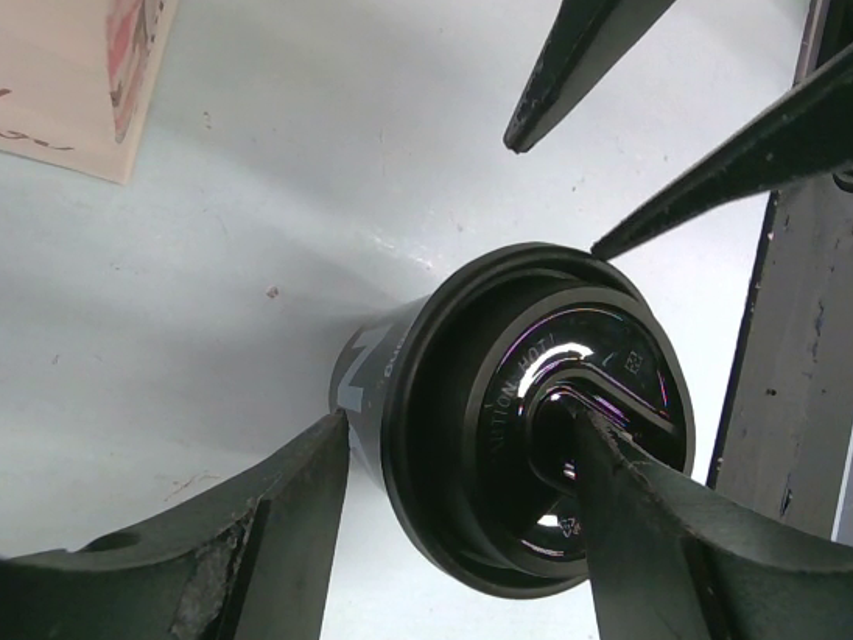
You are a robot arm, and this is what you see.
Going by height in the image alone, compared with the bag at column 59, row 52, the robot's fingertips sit lower.
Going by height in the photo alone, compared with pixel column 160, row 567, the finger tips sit higher.
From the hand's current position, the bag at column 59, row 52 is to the left.
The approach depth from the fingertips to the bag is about 2.7 cm.
